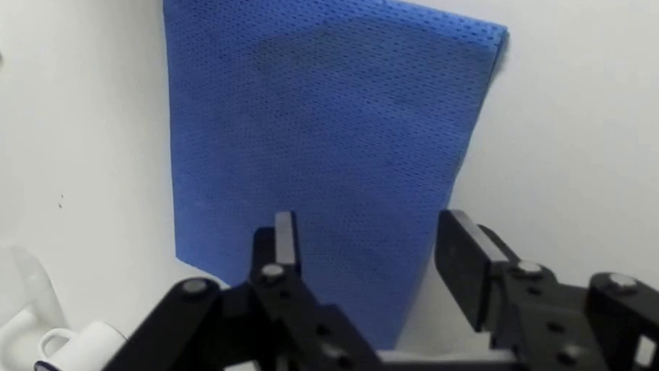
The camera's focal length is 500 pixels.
Can you see whether the blue towel seen at (314, 116) or the spot at (535, 3) is farther from the camera?
=> The blue towel seen at (314, 116).
What is the depth value of the spot at (295, 107), in mm? Roughly is fine.
=> 290 mm.
What is the depth value of the spot at (658, 186), in mm? Roughly is fine.
=> 229 mm.
Depth estimate for the spot at (289, 72), please. Report lengths in mm. Roughly is fine.
=> 281 mm.
Distance between the spot at (364, 250) and the blue towel seen at (314, 116) please
Report lengths in mm. Roughly is fine.
=> 93 mm.
Along the viewing direction, how far away is the spot at (178, 38), in mm? Roughly is fine.
=> 305 mm.
depth check: the spot at (364, 250) beyond the spot at (558, 85)? Write 1 for yes and 0 for no.
=> 1
